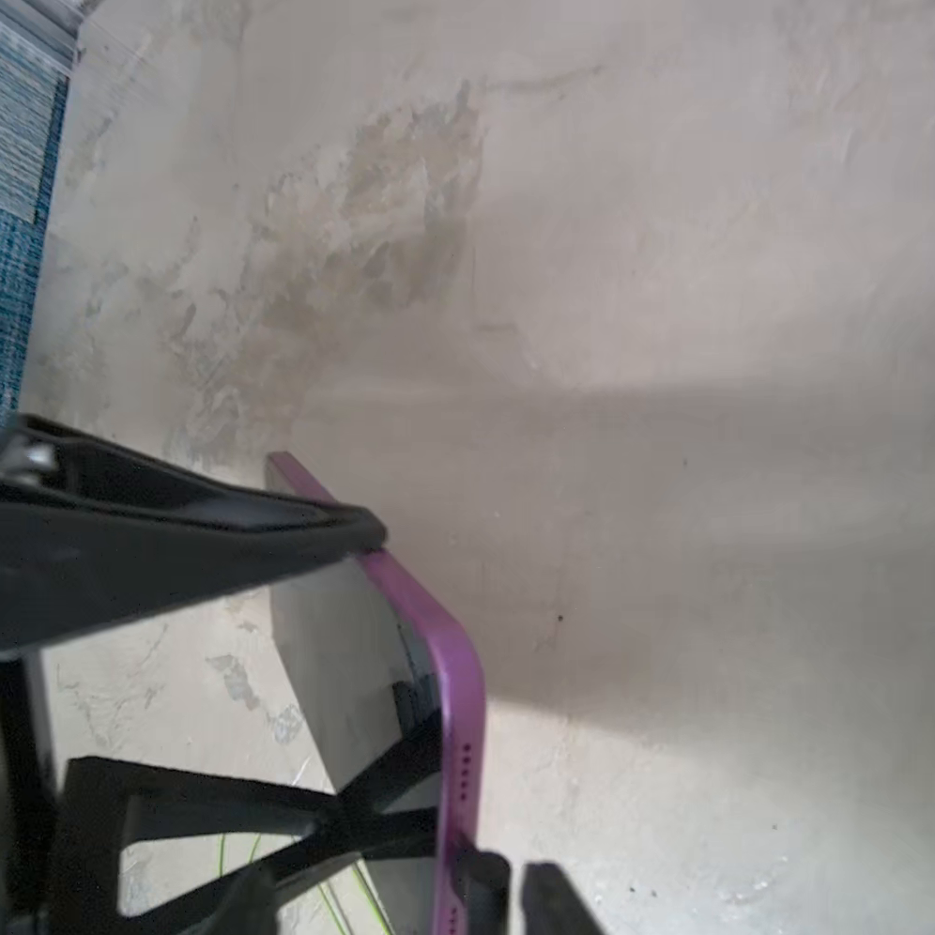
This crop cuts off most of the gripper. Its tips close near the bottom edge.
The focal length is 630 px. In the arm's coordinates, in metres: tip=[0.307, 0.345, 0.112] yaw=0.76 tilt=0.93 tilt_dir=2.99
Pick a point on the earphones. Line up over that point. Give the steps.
Earphones: at (487, 931)
Where the gripper would land: (461, 888)
Gap right in the picture ≈ 0.002 m
Gap up in the picture ≈ -0.007 m
Picture right, in the arm's axes = (cos(yaw), sin(yaw)) = (cos(0.76), sin(0.76)) = (0.725, 0.689)
Picture up, in the arm's axes = (-sin(yaw), cos(yaw)) = (-0.689, 0.725)
Move = gap right × picture right + gap up × picture up = 0.002 × (0.725, 0.689) + (-0.007) × (-0.689, 0.725) = (0.006, -0.004) m
Goal = tip + move = (0.307, 0.345) + (0.006, -0.004) = (0.313, 0.341) m
Distance to move = √(0.006² + (-0.004)²) = 0.007 m
Already lined up (within 0.02 m)? 0.007 < 0.02, so yes
